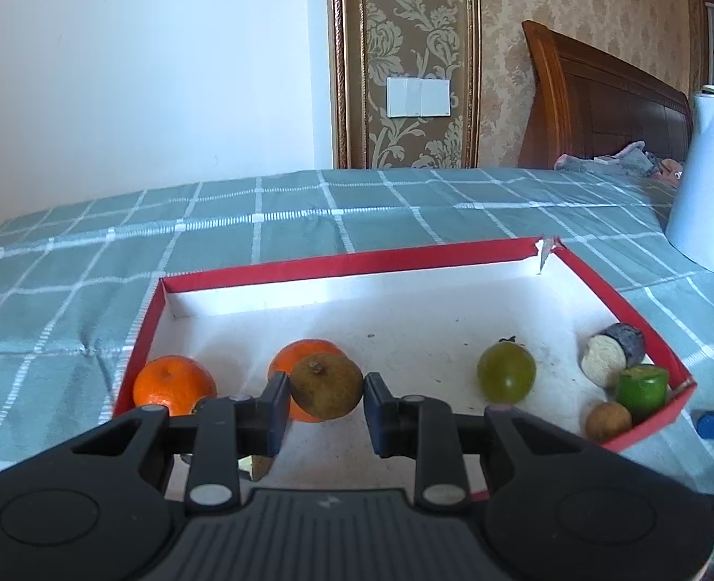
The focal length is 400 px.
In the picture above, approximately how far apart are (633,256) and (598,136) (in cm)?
99.6

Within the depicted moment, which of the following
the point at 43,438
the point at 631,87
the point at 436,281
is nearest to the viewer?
the point at 43,438

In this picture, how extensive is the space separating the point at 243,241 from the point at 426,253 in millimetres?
192

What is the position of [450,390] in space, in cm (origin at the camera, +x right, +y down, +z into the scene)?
(5.4, 5.8, 22.2)

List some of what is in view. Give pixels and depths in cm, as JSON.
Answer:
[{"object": "green tomato", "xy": [506, 373], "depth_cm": 20.0}, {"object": "orange", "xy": [173, 385], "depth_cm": 17.3}, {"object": "small brown fruit", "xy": [609, 421], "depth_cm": 16.8}, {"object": "red box", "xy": [350, 265], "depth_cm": 29.0}, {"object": "checked cloth", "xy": [72, 266], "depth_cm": 34.3}]

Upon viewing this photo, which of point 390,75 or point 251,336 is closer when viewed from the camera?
point 251,336

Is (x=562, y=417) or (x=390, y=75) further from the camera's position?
(x=390, y=75)

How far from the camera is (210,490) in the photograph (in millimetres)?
60

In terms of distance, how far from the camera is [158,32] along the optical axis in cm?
57.8

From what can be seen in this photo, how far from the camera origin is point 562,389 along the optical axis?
0.721 ft

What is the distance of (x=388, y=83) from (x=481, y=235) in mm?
527

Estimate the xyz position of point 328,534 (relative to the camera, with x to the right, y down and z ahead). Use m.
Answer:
(-0.004, 0.037, 0.052)

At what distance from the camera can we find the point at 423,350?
0.824 feet

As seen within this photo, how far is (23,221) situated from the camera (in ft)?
1.543

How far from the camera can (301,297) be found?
28.7 centimetres

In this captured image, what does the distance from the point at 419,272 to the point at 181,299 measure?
178mm

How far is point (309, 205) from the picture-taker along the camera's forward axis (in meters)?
0.470

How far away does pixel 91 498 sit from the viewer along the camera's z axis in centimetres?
5.0
